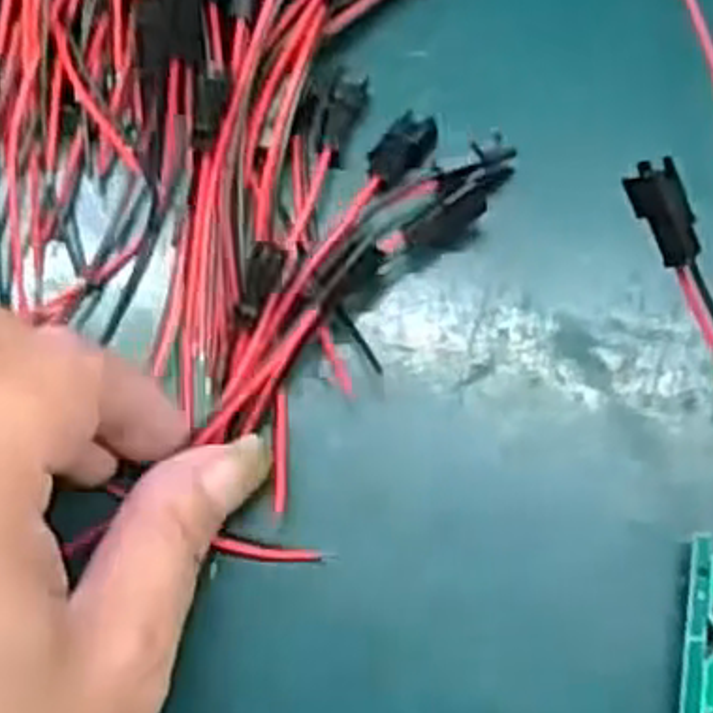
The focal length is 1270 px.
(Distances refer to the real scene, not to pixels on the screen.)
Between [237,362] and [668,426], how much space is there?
94 mm

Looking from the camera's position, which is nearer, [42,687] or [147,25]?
[42,687]

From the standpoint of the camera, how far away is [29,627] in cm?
20.9

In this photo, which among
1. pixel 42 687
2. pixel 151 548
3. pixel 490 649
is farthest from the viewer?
pixel 490 649

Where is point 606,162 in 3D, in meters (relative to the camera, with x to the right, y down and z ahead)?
(0.056, -0.043, 0.287)

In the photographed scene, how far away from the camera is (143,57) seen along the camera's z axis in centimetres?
28.5

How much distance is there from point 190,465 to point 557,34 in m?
0.13

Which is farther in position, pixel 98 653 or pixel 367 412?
pixel 367 412

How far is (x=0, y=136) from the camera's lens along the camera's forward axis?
28.5 centimetres

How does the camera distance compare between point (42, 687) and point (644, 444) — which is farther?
point (644, 444)

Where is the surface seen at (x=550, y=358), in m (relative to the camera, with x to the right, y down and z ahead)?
(0.043, 0.000, 0.280)

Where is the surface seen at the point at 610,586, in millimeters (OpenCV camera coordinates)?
(55, 49, 269)

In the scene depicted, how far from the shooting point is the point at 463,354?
282 millimetres

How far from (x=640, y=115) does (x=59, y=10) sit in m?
0.13

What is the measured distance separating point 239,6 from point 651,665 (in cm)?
16.7

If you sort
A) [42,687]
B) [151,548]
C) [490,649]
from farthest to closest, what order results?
[490,649] > [151,548] > [42,687]

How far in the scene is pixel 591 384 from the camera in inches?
10.90

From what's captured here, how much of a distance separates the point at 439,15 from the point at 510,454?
0.10 m

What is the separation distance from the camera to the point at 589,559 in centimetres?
27.1

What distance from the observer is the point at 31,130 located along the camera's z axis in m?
0.29

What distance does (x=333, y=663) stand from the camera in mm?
272

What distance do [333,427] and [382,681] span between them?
56 millimetres

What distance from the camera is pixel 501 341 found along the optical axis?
0.28 m
